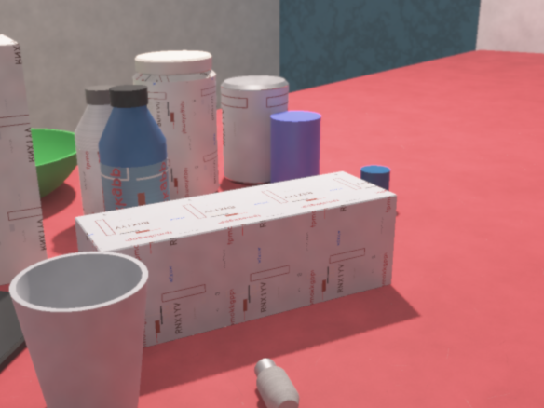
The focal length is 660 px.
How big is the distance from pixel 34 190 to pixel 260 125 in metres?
0.28

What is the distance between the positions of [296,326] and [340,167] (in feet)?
1.25

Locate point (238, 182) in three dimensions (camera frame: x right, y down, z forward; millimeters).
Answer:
(-37, -24, 728)

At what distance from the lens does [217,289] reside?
0.42 metres

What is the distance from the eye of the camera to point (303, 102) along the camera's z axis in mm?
1178

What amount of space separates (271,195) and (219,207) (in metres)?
0.04

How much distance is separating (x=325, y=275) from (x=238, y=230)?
8.2cm

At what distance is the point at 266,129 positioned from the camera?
70.6 cm

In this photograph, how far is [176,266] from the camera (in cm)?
40.6

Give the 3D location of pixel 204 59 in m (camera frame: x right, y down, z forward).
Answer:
(-0.066, -0.141, 0.640)

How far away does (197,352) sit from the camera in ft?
1.34

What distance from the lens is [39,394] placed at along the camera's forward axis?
1.196ft

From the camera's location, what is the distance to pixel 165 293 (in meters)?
0.41

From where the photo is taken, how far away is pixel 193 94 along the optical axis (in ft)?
2.08

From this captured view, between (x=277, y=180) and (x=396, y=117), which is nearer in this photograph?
(x=277, y=180)

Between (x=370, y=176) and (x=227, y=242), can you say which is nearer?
(x=227, y=242)
